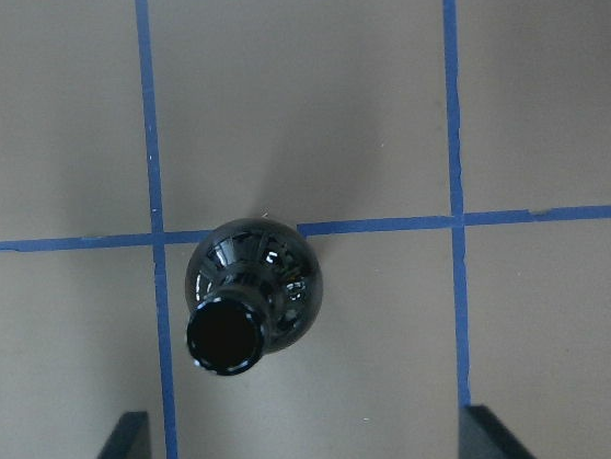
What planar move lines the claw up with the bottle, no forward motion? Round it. 2 cm to the left and 4 cm up
